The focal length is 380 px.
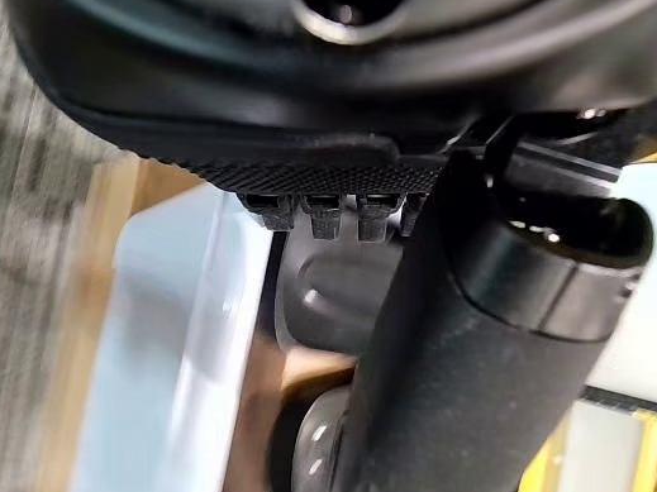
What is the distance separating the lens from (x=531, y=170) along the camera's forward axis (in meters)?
0.06

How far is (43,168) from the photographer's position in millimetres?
515

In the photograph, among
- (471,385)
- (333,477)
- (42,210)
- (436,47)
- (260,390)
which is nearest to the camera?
(436,47)

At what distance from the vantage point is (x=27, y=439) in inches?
20.33

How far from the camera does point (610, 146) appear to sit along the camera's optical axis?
0.192ft

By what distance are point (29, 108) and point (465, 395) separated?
615mm

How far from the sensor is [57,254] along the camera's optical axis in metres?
0.53

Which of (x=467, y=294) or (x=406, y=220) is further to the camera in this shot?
(x=406, y=220)

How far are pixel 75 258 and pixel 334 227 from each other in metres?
0.51

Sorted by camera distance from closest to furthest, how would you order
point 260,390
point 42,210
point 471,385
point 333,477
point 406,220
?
point 471,385, point 333,477, point 406,220, point 260,390, point 42,210

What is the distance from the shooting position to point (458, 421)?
7.3 centimetres

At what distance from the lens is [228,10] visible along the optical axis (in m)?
0.05

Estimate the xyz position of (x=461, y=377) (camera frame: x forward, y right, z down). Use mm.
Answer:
(69, 25, 25)

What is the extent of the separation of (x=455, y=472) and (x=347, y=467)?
2.8 centimetres

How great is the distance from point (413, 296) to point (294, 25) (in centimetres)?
5.0

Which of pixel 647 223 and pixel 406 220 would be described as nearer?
pixel 647 223

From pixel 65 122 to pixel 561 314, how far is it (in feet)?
2.04

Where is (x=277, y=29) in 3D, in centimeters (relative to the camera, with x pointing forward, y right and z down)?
(4.9, -0.6, -2.7)

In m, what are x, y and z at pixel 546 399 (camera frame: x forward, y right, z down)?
(0.068, 0.041, 0.029)

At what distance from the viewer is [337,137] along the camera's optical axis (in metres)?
0.06

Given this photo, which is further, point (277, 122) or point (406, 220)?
point (406, 220)

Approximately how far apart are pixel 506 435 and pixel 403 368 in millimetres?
24

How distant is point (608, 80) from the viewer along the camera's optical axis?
4.6 cm
